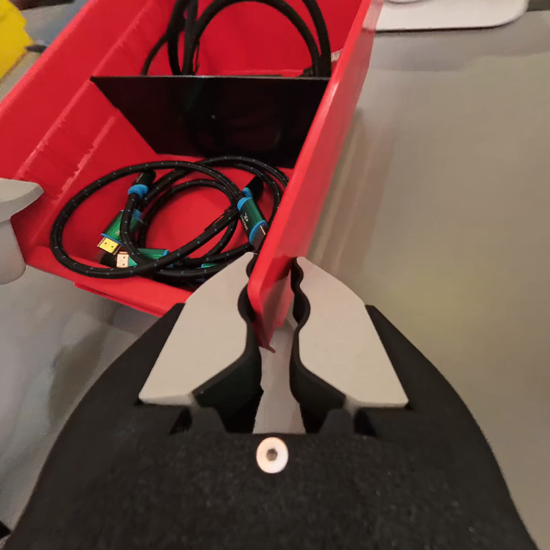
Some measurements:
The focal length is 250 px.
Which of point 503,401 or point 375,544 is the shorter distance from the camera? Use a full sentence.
Depth-wise, of point 503,401 and point 375,544, the nearer is point 375,544.
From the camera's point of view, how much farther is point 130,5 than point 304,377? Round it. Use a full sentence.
Behind point 304,377, at a greater camera distance, sits point 130,5, by 15cm.
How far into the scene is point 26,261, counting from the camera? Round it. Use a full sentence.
From where the picture was taken, point 26,261 is about 18cm away.
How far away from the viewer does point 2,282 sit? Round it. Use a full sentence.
The range from the camera to point 2,282 is 17cm.
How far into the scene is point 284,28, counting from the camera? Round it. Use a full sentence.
The camera sees point 284,28 at a depth of 25cm.
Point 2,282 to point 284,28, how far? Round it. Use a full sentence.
The distance separating point 2,282 and point 284,28 is roughly 32cm.
